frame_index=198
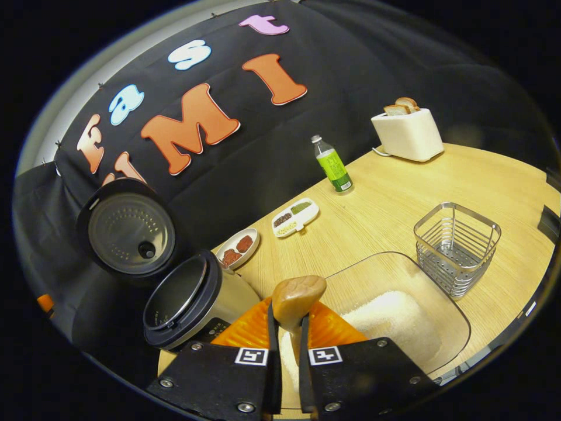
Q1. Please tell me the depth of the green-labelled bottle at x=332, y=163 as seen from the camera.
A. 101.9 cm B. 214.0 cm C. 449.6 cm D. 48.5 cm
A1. D. 48.5 cm

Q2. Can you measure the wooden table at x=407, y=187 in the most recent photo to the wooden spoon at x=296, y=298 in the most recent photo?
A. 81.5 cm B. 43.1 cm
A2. B. 43.1 cm

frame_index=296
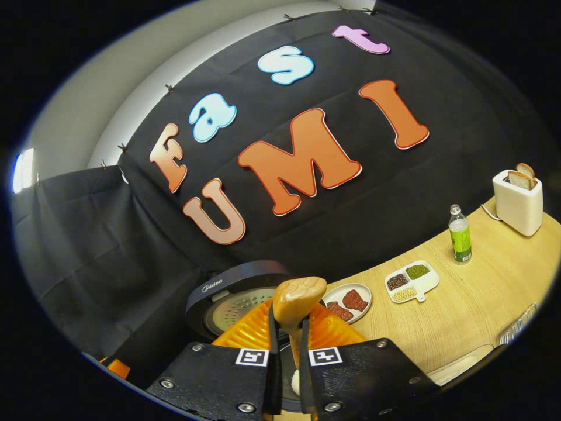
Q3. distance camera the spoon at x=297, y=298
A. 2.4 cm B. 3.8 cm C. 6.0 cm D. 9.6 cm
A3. D. 9.6 cm

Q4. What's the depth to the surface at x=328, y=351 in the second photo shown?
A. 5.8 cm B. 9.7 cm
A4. A. 5.8 cm

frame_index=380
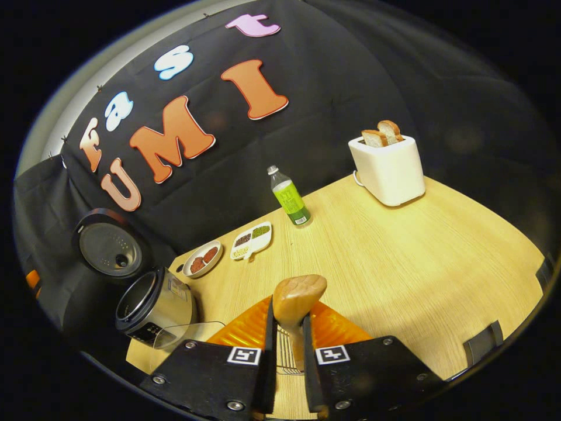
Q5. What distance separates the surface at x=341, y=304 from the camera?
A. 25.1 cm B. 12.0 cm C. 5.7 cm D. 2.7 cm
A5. A. 25.1 cm

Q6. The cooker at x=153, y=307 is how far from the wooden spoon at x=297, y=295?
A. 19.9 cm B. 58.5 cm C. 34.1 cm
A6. C. 34.1 cm

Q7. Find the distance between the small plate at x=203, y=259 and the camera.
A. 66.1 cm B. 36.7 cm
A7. A. 66.1 cm

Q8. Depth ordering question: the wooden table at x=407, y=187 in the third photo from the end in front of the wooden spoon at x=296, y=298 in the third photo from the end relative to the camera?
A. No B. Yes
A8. A. No

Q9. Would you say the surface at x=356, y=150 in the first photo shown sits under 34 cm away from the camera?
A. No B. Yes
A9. A. No

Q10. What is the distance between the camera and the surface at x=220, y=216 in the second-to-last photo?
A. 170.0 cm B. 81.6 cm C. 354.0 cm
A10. B. 81.6 cm

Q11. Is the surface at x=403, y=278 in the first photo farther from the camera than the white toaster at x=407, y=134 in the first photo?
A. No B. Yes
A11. A. No

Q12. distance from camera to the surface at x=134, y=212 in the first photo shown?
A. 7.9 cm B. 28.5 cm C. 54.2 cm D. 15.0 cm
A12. B. 28.5 cm

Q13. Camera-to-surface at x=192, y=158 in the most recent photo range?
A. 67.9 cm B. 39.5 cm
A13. A. 67.9 cm

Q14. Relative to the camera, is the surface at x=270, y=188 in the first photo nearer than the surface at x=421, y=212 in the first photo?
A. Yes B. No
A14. B. No

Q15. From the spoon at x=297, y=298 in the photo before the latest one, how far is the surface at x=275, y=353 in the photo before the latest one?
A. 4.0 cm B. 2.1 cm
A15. A. 4.0 cm

